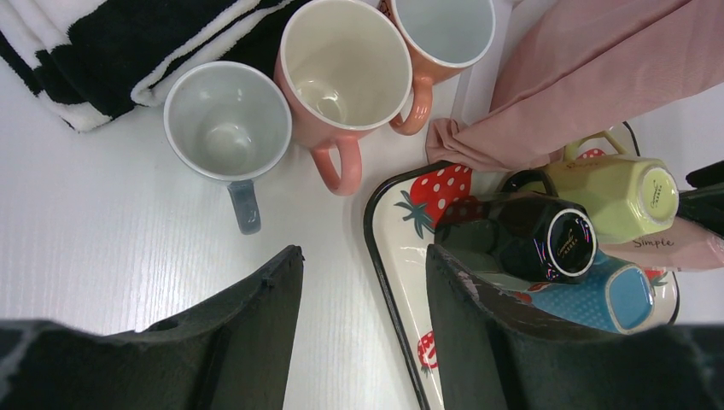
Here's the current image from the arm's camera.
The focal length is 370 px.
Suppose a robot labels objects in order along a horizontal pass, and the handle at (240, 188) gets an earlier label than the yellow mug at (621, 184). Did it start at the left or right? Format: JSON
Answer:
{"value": "left"}
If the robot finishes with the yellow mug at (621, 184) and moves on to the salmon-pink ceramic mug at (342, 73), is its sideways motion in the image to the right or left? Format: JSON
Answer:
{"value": "left"}
